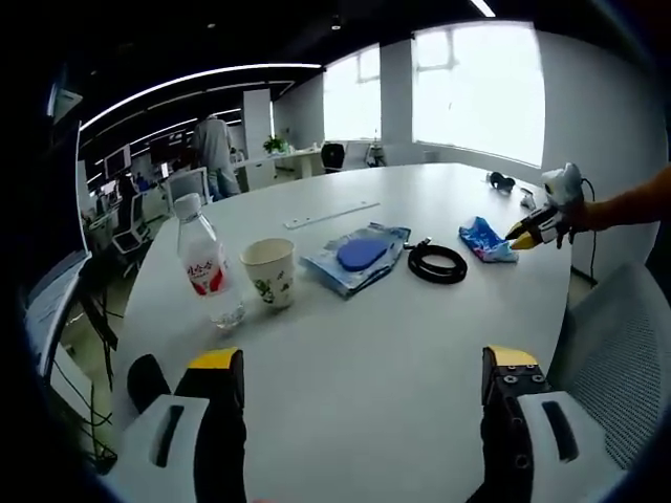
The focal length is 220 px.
the surface at column 324, row 316 observed depth ... 0.281 m
the surface at column 339, row 346 observed depth ... 0.241 m
the surface at column 210, row 158 observed depth ... 1.889 m
the surface at column 418, row 409 observed depth ... 0.168 m
